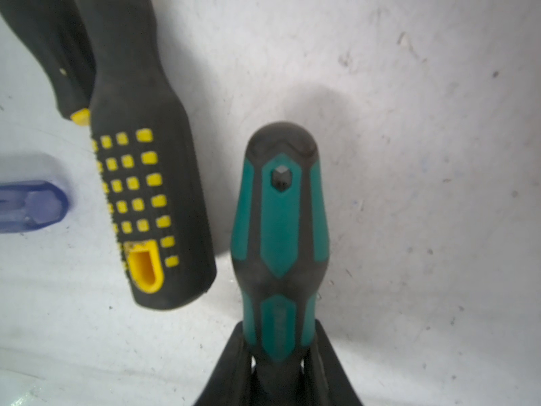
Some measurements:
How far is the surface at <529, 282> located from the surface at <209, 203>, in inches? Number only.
4.6
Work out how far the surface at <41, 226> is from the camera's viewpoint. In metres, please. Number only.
0.093
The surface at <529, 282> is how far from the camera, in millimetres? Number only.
75
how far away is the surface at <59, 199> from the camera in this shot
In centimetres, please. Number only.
9.8
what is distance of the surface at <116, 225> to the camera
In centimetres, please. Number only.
7.1
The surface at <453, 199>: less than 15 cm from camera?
Yep.
